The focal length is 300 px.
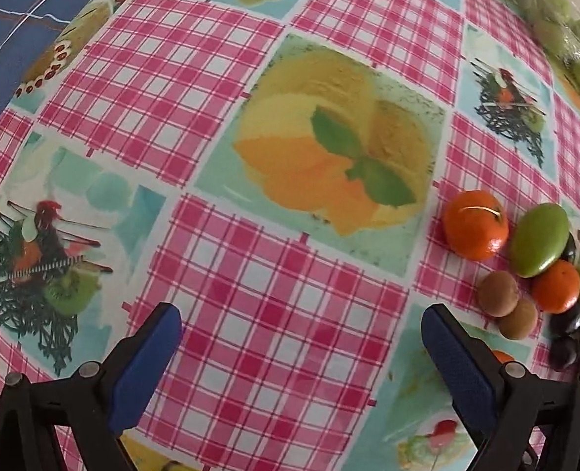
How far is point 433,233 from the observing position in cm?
15.4

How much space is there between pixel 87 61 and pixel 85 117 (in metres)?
0.049

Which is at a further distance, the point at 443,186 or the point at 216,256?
the point at 443,186

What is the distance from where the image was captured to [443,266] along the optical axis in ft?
0.497

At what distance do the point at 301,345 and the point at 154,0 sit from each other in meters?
0.247

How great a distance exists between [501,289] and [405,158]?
0.301 ft

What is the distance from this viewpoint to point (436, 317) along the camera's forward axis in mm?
98

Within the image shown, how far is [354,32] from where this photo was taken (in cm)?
17.0

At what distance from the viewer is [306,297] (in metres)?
0.140

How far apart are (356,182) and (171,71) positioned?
12.5cm

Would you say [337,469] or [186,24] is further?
[186,24]

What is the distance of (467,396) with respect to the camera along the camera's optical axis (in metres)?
0.069

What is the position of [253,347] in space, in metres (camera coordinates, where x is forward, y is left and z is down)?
(0.132, 0.017, 0.051)

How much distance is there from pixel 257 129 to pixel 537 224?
0.174 metres

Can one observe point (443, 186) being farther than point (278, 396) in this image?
Yes

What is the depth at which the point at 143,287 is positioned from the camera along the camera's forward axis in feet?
0.427

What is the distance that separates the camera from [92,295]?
12.6 cm

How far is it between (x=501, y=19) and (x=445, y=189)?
259 millimetres

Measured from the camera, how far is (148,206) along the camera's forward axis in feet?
0.447

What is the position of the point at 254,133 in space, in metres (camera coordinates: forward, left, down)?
(0.149, 0.019, -0.053)

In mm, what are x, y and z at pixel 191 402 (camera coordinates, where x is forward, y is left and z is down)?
(124, 47, 80)
